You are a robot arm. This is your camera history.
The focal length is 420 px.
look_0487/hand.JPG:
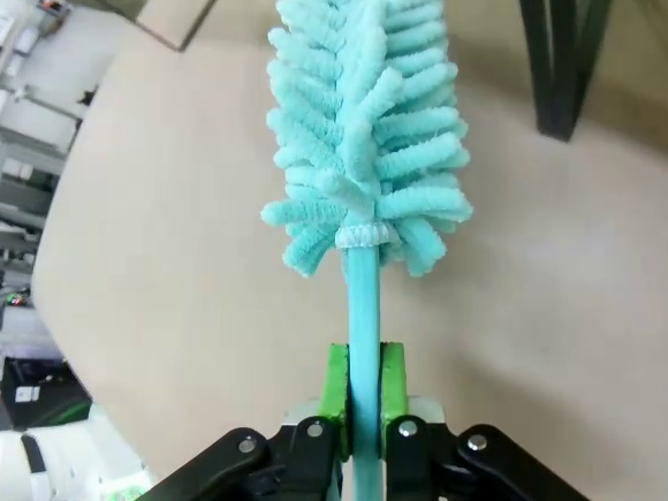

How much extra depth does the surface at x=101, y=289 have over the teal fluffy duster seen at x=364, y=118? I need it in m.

roughly 0.306 m

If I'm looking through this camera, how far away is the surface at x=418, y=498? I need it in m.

roughly 0.073 m

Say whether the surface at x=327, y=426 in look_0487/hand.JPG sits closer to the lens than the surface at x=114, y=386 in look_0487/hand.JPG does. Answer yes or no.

yes

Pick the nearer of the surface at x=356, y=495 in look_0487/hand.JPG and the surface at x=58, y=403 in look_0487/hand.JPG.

the surface at x=356, y=495 in look_0487/hand.JPG

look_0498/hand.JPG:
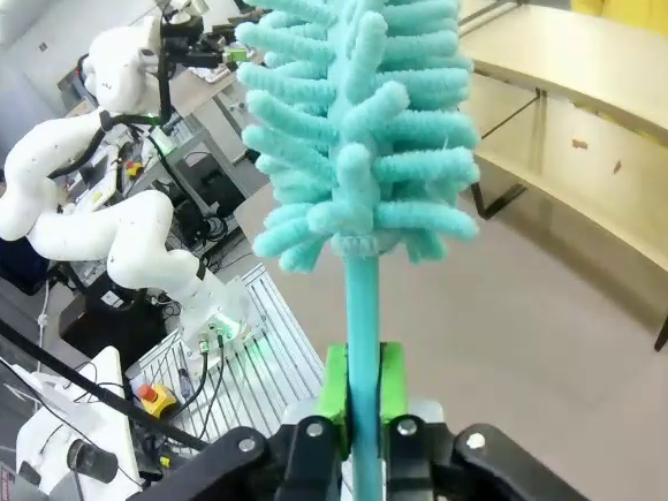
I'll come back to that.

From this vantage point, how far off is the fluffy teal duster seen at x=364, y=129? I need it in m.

roughly 0.098 m

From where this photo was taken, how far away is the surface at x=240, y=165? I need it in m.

roughly 3.264 m

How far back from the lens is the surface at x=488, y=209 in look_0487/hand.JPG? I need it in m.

roughly 0.241 m

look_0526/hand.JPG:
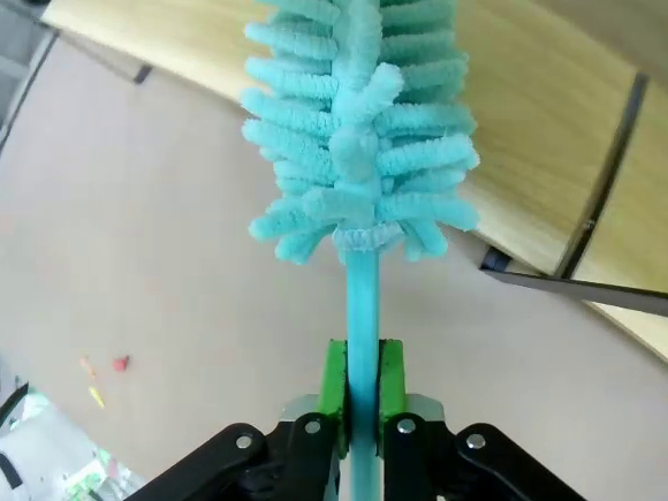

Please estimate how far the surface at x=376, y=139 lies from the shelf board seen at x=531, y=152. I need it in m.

roughly 0.129 m

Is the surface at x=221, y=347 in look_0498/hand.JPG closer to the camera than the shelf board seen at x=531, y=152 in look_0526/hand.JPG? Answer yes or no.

no

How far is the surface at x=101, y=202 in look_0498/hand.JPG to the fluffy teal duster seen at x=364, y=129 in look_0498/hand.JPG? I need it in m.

roughly 2.334 m

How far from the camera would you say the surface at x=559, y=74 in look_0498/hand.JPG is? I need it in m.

roughly 0.375 m

